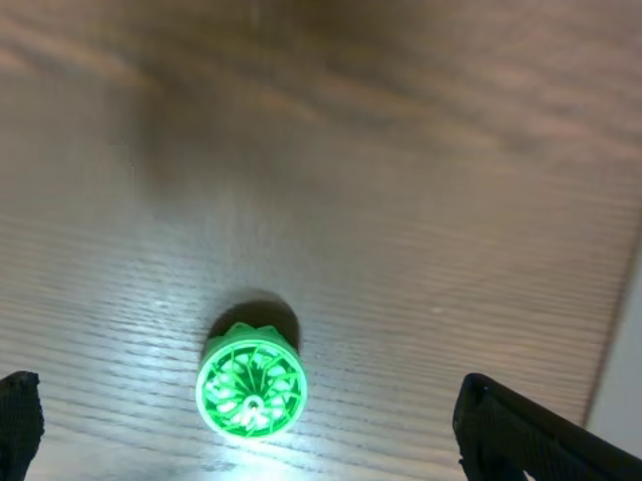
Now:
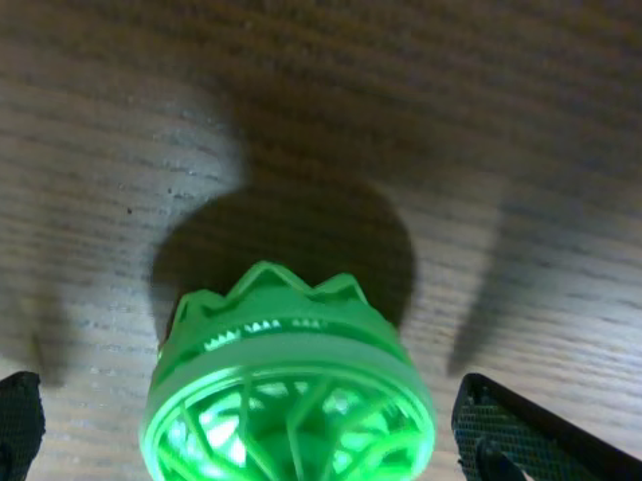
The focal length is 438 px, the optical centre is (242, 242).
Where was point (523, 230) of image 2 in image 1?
[332, 302]
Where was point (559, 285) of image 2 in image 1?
[357, 325]
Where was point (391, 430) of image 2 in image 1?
[286, 373]
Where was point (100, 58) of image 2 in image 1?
[181, 256]
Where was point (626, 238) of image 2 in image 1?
[373, 302]
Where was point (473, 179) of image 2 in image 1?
[306, 284]
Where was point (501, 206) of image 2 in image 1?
[320, 293]
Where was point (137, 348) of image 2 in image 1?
[188, 371]
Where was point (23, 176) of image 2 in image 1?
[152, 295]
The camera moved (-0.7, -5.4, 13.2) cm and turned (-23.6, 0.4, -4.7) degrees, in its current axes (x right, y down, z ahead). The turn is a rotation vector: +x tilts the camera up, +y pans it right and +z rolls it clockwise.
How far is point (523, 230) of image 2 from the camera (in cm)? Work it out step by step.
Same point in image 1: (332, 302)
Lens distortion: small
With the camera's turn undone = (332, 302) rotated by (23.6, -0.4, 4.7) degrees = (333, 126)
Disparity in x = 333 - 523 = -190 px
Pixels from centre = 333 - 242 = 91 px
Depth = (focal length * move right - pixels from centre * move ahead) / disparity = (438 * (-0.7) - 91 * 13.2) / (-190) = (-306.6 - 1201.2) / (-190) = -1507.8 / (-190) = 7.9 cm
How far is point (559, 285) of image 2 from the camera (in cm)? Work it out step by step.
Same point in image 1: (357, 325)
Lens distortion: small
With the camera's turn undone = (357, 325) rotated by (23.6, -0.4, 4.7) degrees = (354, 151)
Disparity in x = 354 - 559 = -205 px
Pixels from centre = 354 - 242 = 112 px
Depth = (focal length * move right - pixels from centre * move ahead) / disparity = (438 * (-0.7) - 112 * 13.2) / (-205) = (-306.6 - 1478.4) / (-205) = -1785 / (-205) = 8.7 cm
